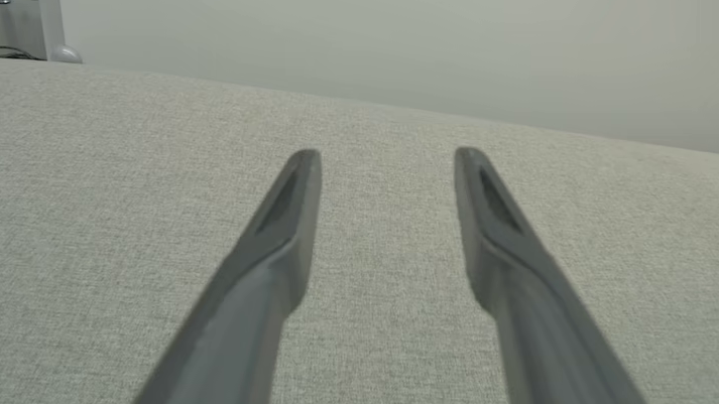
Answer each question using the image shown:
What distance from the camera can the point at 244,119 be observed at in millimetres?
393

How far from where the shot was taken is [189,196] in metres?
0.308

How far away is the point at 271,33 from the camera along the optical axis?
0.660m

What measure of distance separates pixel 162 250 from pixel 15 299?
0.068 m

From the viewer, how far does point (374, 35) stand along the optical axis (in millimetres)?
654

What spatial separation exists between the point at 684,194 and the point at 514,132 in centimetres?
15.3

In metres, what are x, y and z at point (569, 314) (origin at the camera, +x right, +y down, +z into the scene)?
(0.031, 0.016, 0.074)

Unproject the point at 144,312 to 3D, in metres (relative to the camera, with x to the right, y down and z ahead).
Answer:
(-0.102, 0.052, 0.244)

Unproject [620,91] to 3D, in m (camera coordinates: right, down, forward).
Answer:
(0.378, -0.160, 0.686)

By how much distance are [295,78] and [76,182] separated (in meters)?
0.439

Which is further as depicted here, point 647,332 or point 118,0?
point 118,0

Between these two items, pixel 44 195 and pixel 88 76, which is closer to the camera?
pixel 44 195

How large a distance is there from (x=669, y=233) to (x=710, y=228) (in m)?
0.047

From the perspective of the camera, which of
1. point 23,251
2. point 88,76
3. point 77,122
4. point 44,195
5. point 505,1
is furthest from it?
point 505,1

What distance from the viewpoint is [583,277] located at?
308mm

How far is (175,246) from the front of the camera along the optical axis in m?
0.276

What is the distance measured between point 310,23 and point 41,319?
516 millimetres

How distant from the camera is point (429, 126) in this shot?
445 millimetres

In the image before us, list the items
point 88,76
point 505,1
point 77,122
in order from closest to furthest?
point 77,122 < point 88,76 < point 505,1

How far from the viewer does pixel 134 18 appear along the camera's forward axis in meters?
0.659

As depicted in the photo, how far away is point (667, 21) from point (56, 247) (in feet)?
2.375

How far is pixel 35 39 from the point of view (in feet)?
4.095

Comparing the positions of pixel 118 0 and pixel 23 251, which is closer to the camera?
pixel 23 251
